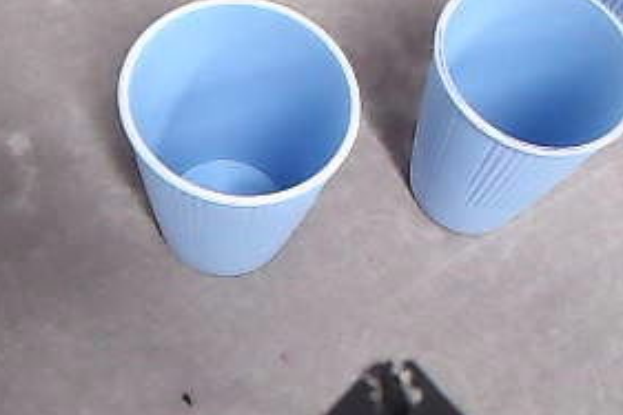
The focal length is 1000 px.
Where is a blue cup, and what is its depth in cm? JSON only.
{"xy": [236, 92], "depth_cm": 41.6}
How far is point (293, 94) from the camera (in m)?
0.40
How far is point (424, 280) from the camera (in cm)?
45.6
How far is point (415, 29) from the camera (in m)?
0.52
